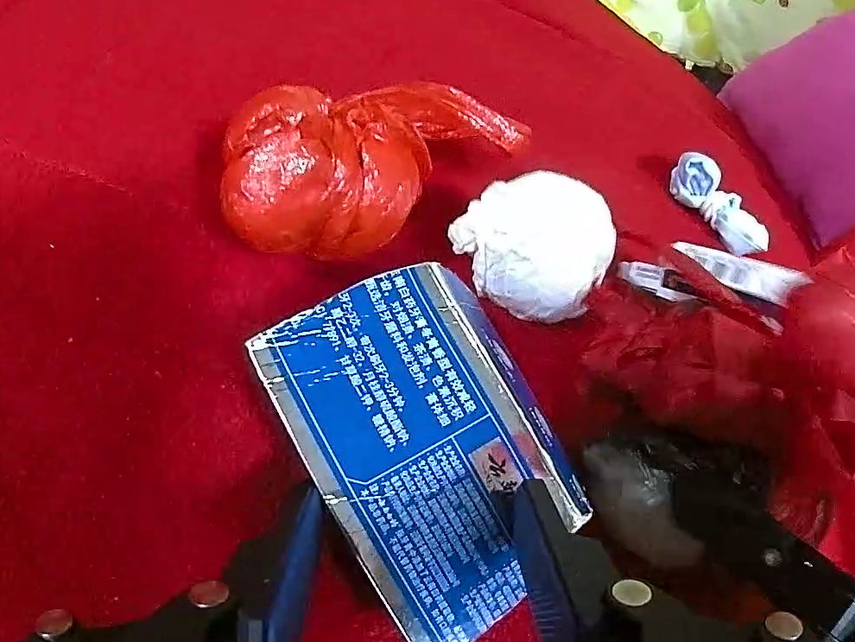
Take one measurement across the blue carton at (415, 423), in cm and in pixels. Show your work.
Physical size: about 9.3 cm
Endpoints: (340, 293), (518, 602)
Apparent size = sqrt((518 - 340)^2 + (602 - 293)^2) = 357 px
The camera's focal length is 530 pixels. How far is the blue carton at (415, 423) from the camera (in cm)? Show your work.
Distance = focal length * physical size / apparent size = 530 * 9.3 / 357 = 13.8 cm
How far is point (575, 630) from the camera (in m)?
0.072
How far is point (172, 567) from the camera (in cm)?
11.2
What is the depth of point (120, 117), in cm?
16.1
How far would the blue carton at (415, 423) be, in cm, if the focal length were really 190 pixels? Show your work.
Distance = focal length * physical size / apparent size = 190 * 9.3 / 357 = 4.9 cm
